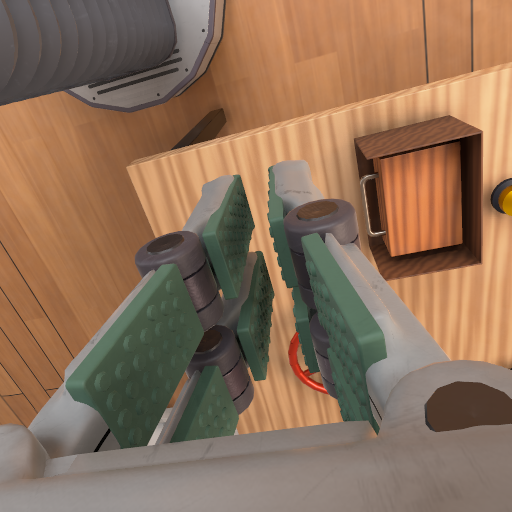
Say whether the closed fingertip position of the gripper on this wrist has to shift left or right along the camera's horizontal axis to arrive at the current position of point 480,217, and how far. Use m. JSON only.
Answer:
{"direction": "right", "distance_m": 0.343}

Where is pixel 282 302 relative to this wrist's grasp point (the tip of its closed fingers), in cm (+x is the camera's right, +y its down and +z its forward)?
(5.4, 10.2, 74.2)

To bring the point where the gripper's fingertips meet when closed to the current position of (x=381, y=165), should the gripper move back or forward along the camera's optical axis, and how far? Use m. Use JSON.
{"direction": "forward", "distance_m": 0.494}

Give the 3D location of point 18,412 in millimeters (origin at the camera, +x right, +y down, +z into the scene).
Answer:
(-1384, 912, 2300)

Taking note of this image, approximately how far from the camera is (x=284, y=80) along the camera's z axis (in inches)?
53.12

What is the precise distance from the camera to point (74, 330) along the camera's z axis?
77.29 inches

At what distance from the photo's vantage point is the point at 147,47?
0.877 m

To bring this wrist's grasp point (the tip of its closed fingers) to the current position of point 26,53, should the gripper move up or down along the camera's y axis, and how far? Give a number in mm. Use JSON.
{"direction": "up", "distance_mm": 241}

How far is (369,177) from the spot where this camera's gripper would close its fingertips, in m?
0.578

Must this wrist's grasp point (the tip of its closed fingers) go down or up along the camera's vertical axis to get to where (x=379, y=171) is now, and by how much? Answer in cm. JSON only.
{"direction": "up", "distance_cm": 13.8}

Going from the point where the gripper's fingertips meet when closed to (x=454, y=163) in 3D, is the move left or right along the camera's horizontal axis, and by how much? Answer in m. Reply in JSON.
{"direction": "right", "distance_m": 0.304}

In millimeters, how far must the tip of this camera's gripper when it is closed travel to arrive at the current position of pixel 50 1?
587

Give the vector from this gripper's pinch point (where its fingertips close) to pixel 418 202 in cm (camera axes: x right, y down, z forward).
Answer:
(26.2, -8.8, 51.9)

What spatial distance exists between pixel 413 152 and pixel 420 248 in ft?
0.564

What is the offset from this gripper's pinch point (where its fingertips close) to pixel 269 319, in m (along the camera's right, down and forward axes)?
(0.000, 0.021, 0.007)

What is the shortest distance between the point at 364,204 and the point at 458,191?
14.7cm

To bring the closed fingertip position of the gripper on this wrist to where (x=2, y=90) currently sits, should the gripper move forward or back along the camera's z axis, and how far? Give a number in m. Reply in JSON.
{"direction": "forward", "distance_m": 0.359}

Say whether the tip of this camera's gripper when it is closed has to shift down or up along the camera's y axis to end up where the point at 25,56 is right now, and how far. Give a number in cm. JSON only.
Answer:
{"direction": "up", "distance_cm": 23.8}

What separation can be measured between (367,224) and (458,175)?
0.161m

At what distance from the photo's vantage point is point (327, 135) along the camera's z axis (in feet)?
2.270
